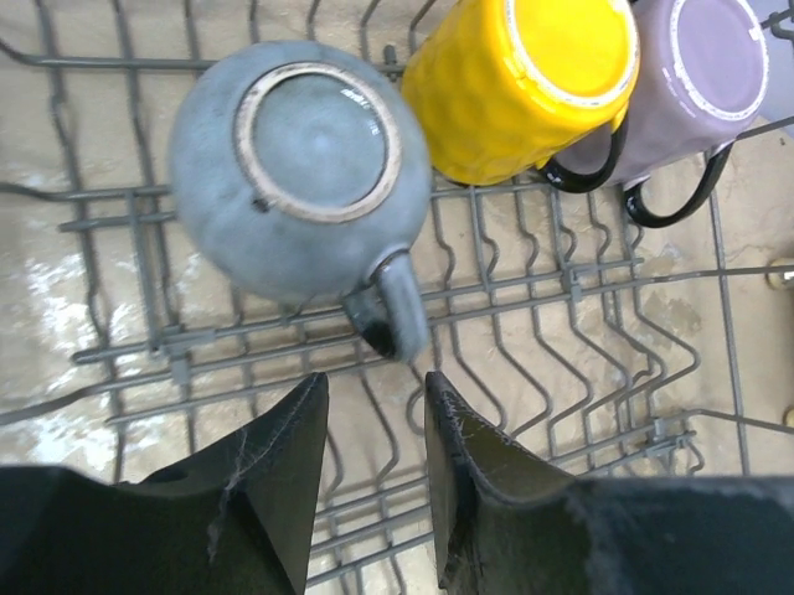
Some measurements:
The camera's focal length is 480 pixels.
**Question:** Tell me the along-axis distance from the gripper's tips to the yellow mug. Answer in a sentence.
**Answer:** Moving straight along its axis, the tool tip reaches the level of the yellow mug after 111 millimeters.

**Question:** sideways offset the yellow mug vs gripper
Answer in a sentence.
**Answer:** In the left-right direction, the yellow mug is displaced from the claw by 53 millimeters to the right.

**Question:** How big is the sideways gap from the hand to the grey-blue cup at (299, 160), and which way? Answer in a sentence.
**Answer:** The sideways correction needed to align the end effector with the grey-blue cup is 24 millimeters to the left.

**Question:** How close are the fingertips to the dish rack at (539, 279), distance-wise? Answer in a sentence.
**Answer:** The Euclidean distance from the gripper fingertips to the dish rack is 179 millimeters.

